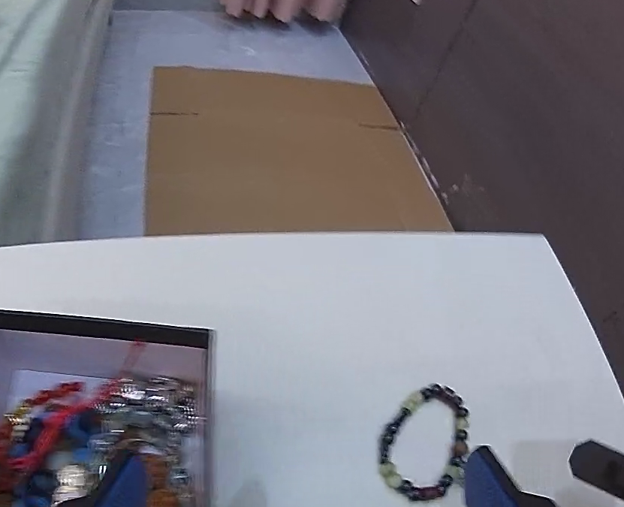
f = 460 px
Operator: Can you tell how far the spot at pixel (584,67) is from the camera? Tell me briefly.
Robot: Somewhere near 69.6 cm.
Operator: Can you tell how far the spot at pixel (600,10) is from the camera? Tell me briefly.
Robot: About 63.9 cm from the camera.
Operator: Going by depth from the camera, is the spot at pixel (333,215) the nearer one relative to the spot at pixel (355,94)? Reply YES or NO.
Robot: YES
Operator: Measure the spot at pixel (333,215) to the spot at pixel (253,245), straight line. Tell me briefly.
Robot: I get 70.6 cm.
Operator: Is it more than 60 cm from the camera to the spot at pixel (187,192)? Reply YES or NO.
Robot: YES
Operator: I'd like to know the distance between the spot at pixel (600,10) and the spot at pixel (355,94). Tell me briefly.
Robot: Around 81.9 cm.
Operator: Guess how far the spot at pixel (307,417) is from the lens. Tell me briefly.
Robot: The spot at pixel (307,417) sits about 23.6 cm away.
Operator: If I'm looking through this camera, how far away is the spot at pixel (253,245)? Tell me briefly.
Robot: About 29.8 cm from the camera.
